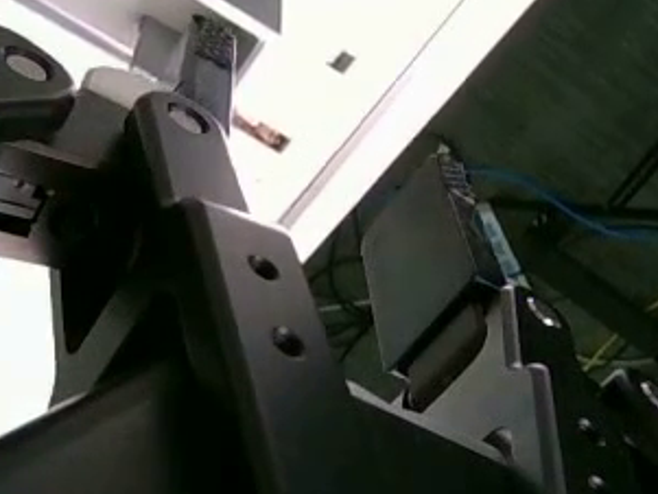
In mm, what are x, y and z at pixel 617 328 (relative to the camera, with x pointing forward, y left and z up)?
(1472, -474, -137)

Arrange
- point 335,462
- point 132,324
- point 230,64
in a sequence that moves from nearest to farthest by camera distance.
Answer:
point 335,462 → point 132,324 → point 230,64

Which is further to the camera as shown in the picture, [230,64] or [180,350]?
[230,64]

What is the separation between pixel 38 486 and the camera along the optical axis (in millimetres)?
65

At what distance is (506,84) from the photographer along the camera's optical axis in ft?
4.13

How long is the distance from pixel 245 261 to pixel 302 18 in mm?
224

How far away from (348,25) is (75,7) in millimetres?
93

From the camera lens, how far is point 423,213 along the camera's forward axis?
157mm

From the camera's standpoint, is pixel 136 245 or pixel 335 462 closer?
pixel 335 462

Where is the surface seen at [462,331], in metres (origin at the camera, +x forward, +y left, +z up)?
(0.135, -0.020, -0.013)

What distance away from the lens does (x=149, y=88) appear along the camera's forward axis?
0.424 ft

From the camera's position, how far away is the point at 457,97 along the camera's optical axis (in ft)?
4.16

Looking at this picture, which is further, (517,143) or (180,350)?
(517,143)

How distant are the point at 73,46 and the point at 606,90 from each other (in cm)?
108.9

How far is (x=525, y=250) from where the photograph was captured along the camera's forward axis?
1409 mm

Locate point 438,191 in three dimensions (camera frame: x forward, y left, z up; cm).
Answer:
(15.6, -1.9, 1.0)

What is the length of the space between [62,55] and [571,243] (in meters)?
1.20

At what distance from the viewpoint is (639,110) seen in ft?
4.23

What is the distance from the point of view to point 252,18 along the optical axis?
25.5cm

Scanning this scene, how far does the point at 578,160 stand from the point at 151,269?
1304 millimetres

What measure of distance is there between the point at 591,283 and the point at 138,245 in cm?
139.4

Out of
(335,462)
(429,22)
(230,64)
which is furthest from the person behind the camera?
(429,22)

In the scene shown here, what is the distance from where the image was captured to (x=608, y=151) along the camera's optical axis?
4.356 feet
